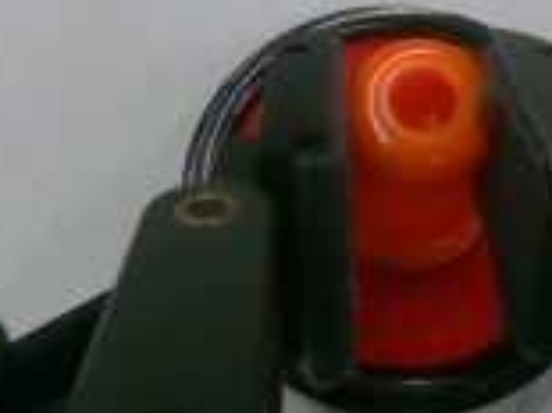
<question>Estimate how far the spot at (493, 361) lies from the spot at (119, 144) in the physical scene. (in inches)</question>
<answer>2.9</answer>
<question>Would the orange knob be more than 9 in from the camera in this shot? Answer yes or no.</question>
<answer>no</answer>
